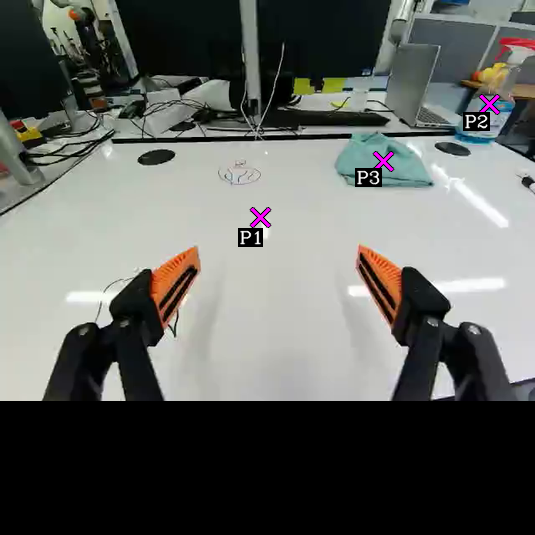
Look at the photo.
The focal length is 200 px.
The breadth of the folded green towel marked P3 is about 20 cm.
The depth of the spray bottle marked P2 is 53 cm.
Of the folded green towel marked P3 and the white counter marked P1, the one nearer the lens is the white counter.
